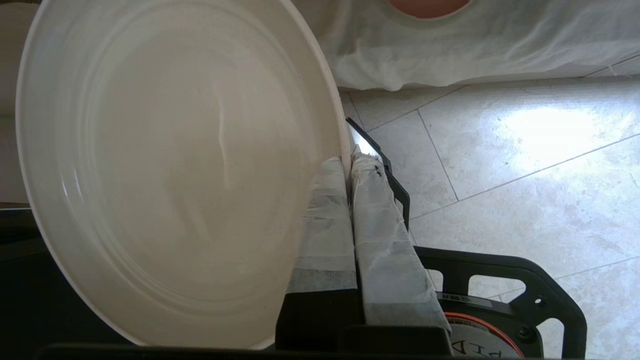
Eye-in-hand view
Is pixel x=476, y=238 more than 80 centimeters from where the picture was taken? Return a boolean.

true

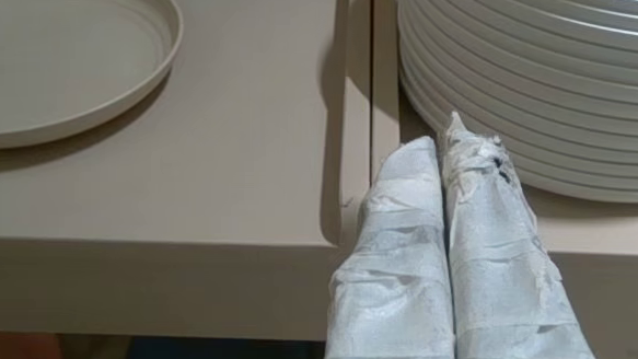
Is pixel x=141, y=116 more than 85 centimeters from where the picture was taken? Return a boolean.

false

